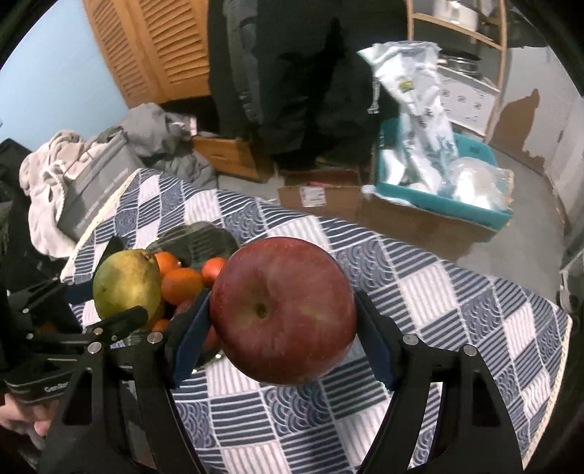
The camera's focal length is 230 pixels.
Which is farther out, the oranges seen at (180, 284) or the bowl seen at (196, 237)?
The bowl is further.
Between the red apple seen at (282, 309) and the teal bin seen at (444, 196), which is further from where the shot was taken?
I'd go with the teal bin.
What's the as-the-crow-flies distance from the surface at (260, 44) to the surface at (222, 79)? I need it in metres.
Straight line: 0.179 m.
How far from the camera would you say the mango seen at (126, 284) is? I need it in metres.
0.139 m, roughly.
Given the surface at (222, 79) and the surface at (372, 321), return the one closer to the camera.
the surface at (372, 321)
